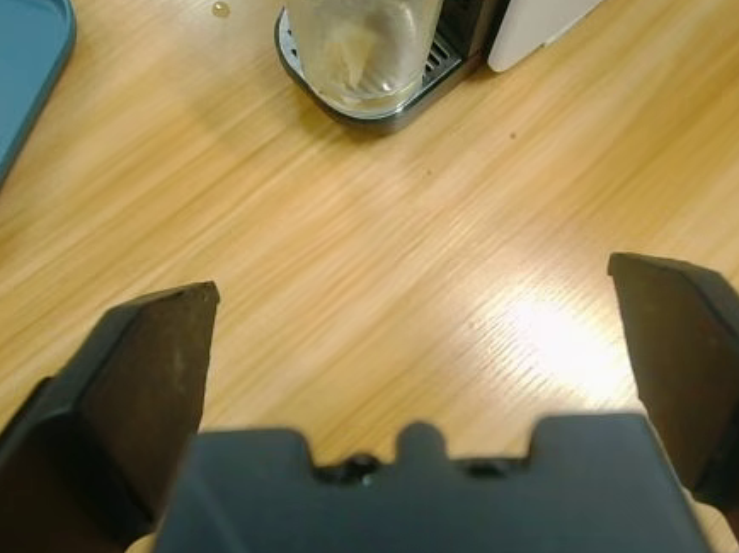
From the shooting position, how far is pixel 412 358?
0.866ft

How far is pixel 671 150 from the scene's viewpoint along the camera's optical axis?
303 millimetres

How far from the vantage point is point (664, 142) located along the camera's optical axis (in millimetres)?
304

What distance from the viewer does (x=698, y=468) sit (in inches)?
3.18

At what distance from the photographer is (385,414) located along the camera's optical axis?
0.26 meters

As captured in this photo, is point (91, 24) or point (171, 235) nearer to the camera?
point (171, 235)

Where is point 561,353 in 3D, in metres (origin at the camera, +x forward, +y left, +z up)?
(0.268, -0.105, -0.042)

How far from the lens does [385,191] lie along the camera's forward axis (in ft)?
0.94

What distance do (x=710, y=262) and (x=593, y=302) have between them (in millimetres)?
79

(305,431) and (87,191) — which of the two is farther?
(87,191)

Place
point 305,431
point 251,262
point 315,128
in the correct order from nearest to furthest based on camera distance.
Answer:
point 305,431, point 251,262, point 315,128

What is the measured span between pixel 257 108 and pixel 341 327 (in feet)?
0.43

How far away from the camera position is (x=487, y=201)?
0.945ft

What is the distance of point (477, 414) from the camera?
0.846 feet

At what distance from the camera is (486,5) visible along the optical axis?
24.7cm

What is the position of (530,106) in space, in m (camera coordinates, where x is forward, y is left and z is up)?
(0.305, -0.096, 0.101)

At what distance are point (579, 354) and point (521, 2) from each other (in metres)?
0.18

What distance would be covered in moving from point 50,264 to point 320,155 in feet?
0.49

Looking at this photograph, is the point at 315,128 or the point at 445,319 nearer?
the point at 445,319

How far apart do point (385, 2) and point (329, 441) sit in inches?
7.68

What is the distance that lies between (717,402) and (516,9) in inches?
9.08

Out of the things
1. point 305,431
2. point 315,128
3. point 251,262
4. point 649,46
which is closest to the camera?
point 305,431

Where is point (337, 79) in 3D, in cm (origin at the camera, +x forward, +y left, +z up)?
(24.7, 1.4, 9.2)
